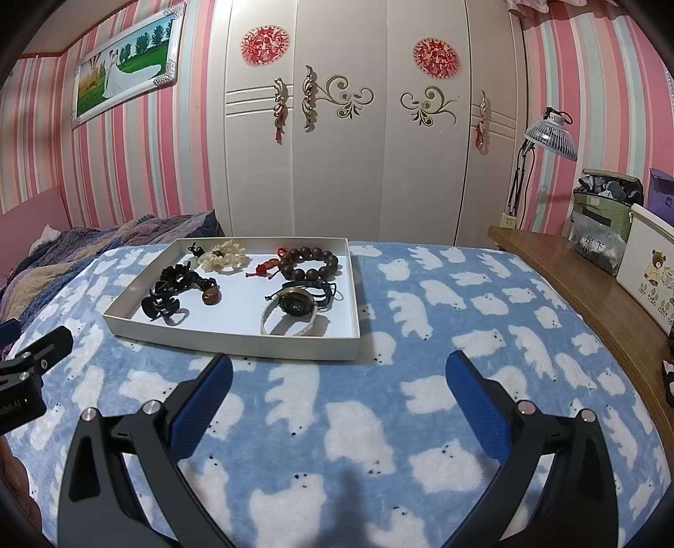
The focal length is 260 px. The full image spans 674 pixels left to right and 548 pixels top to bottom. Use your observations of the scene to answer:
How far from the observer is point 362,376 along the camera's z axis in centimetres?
24.3

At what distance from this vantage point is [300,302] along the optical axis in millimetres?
300

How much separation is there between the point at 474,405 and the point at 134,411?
0.281 metres

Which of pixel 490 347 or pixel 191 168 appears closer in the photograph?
pixel 490 347

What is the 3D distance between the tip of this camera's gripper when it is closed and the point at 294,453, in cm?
11.7

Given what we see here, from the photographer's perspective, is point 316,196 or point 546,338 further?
point 316,196

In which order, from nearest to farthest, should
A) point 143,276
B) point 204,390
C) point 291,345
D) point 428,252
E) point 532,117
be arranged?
point 204,390
point 291,345
point 143,276
point 428,252
point 532,117

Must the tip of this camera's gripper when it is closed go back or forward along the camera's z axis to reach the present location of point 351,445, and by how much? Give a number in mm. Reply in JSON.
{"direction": "forward", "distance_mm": 49}

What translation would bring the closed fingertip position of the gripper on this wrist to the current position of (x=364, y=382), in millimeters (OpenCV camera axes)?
(25, 66, 108)

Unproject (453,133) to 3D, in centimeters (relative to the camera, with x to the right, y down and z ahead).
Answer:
(53.1, -66.2, 97.6)

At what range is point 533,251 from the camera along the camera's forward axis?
1.783 feet

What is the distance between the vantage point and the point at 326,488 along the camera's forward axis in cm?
14.5

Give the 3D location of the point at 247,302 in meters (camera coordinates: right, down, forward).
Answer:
(-0.121, 0.034, 0.336)

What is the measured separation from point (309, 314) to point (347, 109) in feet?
3.220

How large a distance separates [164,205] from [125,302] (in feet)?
5.997

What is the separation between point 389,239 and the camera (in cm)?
124.6

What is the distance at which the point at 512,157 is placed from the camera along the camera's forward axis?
40.45 inches

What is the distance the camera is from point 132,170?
4.815 feet

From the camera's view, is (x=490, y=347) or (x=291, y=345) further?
(x=490, y=347)

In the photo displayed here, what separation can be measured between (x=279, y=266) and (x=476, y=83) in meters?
1.251

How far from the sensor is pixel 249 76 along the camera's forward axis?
2.715ft

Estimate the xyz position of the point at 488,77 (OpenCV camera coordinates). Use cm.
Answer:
(73.5, -96.8, 81.4)

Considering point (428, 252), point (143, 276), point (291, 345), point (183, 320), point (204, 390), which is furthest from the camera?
point (428, 252)

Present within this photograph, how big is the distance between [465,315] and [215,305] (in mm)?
342

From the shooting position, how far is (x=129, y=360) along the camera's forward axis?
222 mm

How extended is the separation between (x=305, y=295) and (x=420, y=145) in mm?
1032

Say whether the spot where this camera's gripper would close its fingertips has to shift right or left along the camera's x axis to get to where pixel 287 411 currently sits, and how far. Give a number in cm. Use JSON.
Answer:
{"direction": "left", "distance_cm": 4.5}
